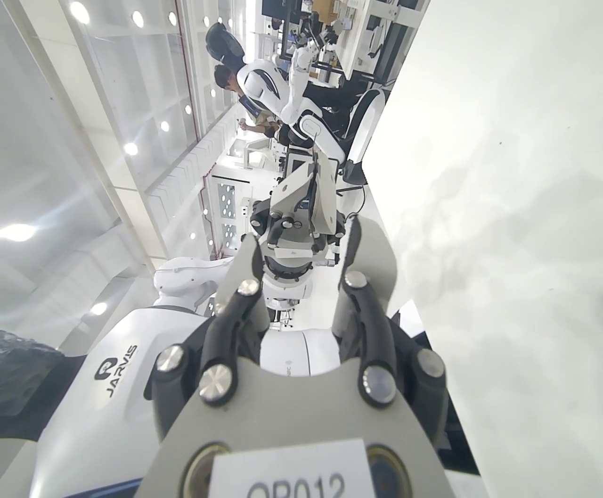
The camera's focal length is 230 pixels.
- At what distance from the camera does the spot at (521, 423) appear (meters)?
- 0.159 m
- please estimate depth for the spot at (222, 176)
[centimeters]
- 572.0 cm
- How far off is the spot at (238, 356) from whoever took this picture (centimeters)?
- 6.8 cm
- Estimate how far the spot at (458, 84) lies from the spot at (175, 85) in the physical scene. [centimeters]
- 587.6 cm
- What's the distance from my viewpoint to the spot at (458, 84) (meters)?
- 0.278 m
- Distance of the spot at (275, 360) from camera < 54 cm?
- Yes
